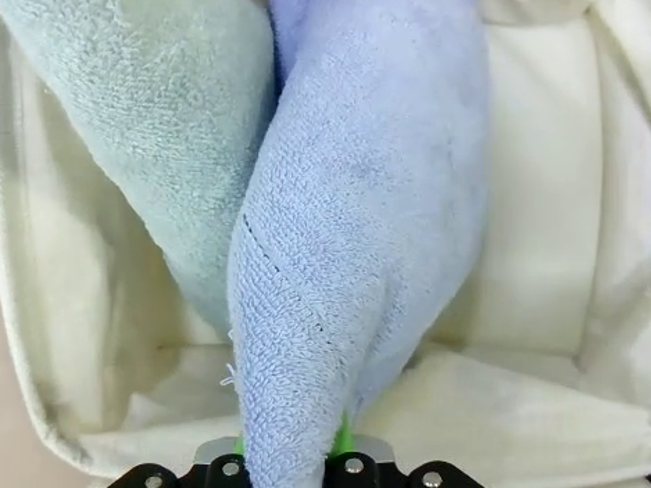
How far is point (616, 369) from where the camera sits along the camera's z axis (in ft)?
0.67

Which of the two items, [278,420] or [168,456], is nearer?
[278,420]

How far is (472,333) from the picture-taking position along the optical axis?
26.8 cm

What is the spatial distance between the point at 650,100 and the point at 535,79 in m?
0.06

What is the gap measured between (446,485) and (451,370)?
12.3 cm

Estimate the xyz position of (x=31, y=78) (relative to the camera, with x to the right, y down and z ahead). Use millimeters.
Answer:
(-113, -65, 165)

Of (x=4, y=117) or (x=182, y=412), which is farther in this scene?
(x=182, y=412)

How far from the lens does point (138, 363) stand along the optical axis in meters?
0.24

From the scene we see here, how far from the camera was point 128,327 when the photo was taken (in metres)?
0.23

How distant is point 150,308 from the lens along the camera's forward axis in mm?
266

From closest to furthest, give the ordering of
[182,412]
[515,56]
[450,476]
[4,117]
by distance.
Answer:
[450,476], [4,117], [182,412], [515,56]

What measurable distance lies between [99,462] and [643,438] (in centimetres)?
22.5

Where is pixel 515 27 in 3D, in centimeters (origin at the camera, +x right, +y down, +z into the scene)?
(10.1, -11.5, 23.6)

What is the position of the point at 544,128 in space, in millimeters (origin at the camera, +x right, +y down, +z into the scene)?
(116, -61, 245)

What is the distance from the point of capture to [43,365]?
17.7 centimetres

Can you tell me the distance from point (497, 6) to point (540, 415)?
189 millimetres

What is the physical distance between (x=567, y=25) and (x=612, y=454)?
0.21m

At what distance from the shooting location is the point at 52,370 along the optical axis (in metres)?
0.18

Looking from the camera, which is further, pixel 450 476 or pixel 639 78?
pixel 639 78

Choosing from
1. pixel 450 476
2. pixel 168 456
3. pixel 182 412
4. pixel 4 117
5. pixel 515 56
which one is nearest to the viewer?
pixel 450 476

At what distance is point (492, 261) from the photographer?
261 millimetres

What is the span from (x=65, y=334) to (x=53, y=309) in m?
0.01

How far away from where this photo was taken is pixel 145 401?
8.75 inches
